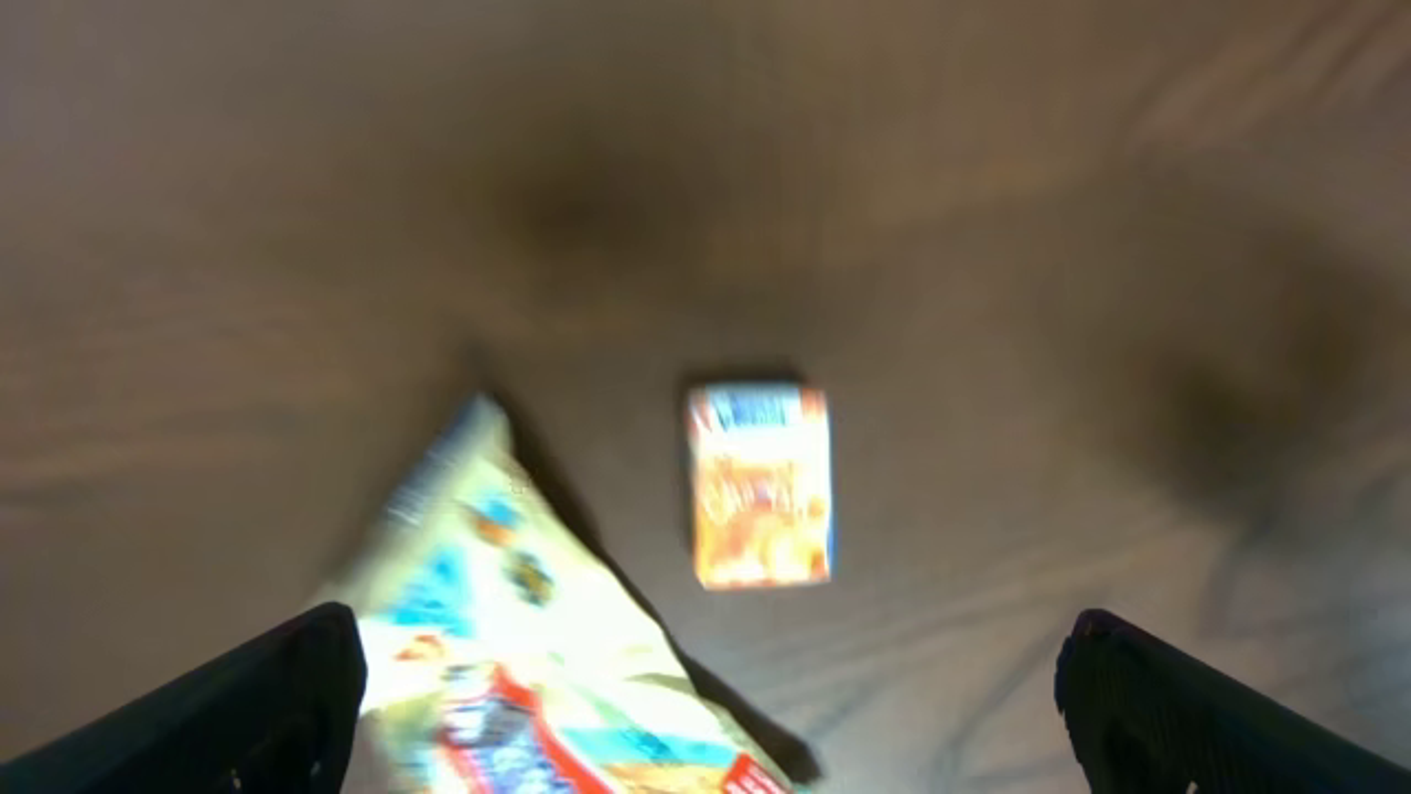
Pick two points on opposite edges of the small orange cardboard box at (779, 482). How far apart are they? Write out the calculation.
Real size ~ 5.2 cm
Edge pixels: (691, 486), (832, 480)
Size in the image = sqrt((832 - 691)**2 + (486 - 480)**2) = 141 px
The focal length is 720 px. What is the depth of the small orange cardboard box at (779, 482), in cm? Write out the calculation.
Depth = focal length * real size / size in the image = 720 * 5.2 / 141 = 26.6 cm
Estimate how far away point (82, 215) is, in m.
0.278
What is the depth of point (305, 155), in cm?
28.8
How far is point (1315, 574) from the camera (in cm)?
31.1
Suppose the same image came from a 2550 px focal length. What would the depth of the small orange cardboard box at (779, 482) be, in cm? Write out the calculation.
Depth = focal length * real size / size in the image = 2550 * 5.2 / 141 = 94.0 cm
